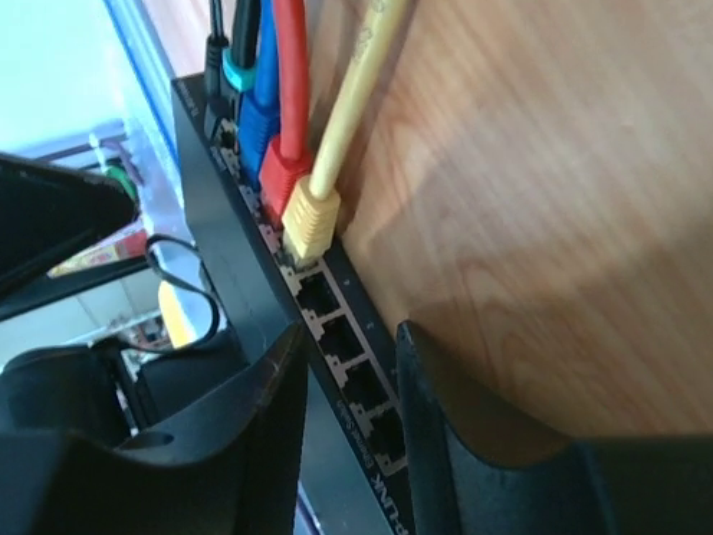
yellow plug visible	Yes.
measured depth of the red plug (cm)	14.0
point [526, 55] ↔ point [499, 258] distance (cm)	3.7
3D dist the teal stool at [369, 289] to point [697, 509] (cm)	Not in frame.
